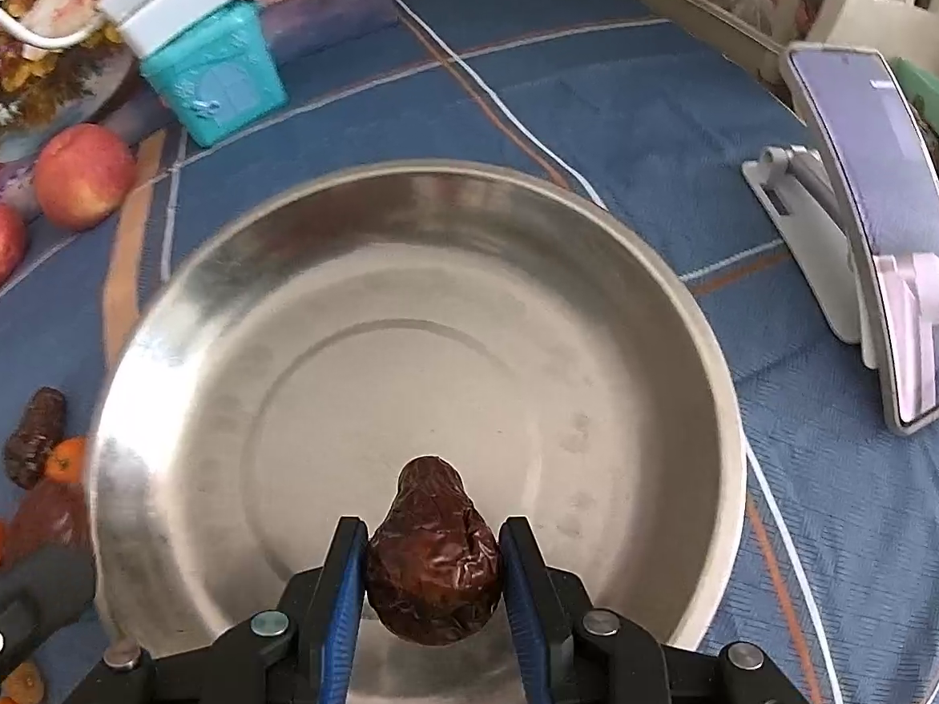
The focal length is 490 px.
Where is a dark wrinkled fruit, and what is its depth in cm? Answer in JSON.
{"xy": [432, 569], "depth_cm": 9.8}
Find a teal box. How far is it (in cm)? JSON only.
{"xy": [214, 74], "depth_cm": 23.3}
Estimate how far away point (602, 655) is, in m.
0.069
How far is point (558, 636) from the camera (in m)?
0.074
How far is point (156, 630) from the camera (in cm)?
14.3
